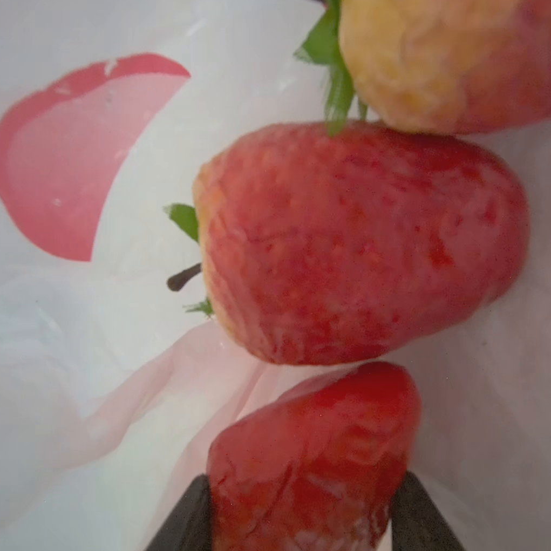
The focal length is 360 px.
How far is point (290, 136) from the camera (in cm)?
7.2
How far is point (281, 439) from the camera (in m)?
0.08
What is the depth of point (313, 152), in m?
0.07
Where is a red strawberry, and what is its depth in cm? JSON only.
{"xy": [308, 463], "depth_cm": 7.7}
